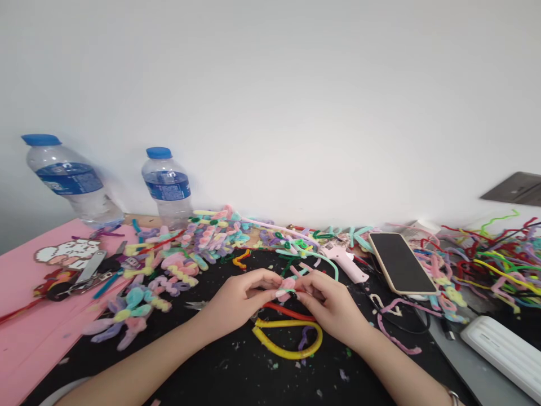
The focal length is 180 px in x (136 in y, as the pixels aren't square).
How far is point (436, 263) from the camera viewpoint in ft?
1.126

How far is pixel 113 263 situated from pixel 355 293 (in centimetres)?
42.8

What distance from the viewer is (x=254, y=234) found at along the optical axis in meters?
0.427

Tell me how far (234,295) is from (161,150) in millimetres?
295

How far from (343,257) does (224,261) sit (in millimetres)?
236

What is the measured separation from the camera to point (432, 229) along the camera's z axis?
1.266ft

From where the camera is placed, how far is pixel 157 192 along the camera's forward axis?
0.328 m

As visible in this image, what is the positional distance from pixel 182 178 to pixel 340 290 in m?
0.350

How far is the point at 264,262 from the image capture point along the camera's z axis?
1.175 feet

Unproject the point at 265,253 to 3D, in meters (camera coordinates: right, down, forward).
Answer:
(-0.010, 0.143, 0.382)

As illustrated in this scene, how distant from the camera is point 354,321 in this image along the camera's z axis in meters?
0.212

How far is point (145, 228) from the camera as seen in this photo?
409 mm

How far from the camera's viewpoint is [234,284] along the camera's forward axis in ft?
0.790

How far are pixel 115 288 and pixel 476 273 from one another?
66.7 cm

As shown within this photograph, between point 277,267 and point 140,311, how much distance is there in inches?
8.39

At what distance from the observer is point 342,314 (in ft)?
0.704

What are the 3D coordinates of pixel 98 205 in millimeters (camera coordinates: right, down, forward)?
(-322, 7, 371)

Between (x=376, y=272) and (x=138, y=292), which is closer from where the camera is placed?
(x=138, y=292)

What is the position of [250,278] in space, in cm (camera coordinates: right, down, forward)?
(-2.6, 13.9, 25.1)
